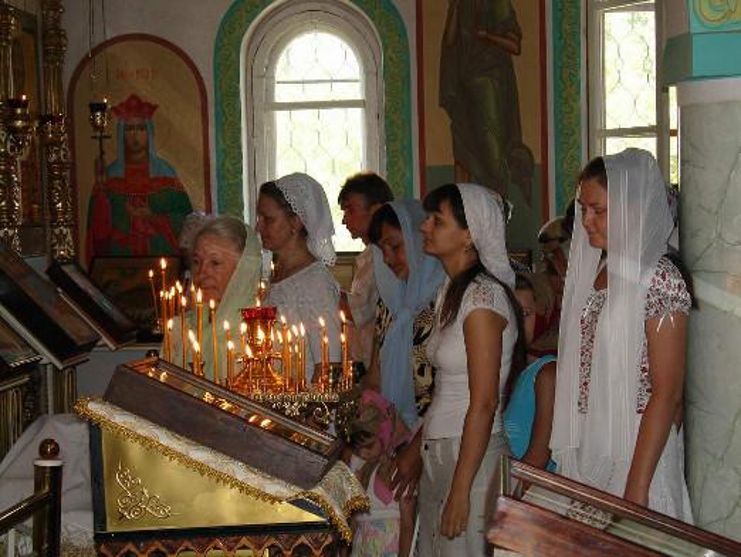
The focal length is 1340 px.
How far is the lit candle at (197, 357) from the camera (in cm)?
406.6
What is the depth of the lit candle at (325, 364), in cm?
423.4
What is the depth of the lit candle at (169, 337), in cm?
423.4
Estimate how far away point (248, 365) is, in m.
4.109
